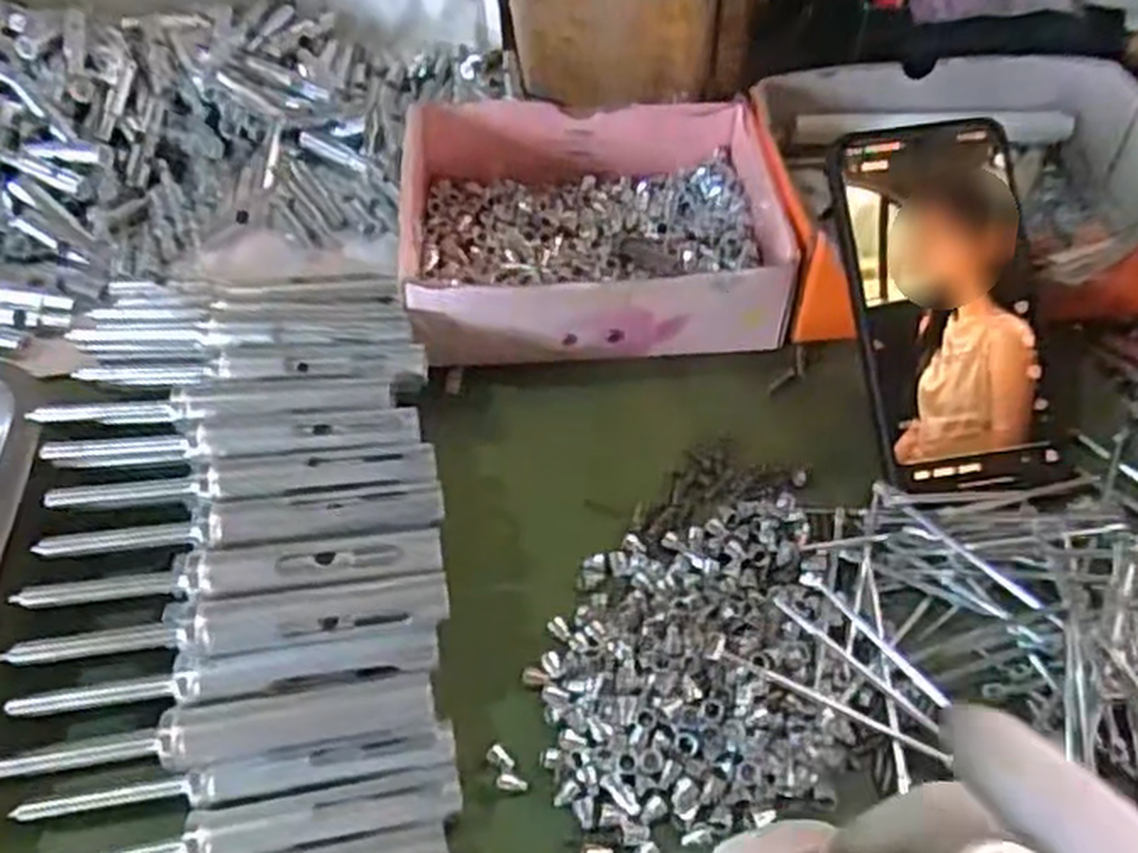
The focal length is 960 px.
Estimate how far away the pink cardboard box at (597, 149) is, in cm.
47.2
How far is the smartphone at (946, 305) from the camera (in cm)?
40.3
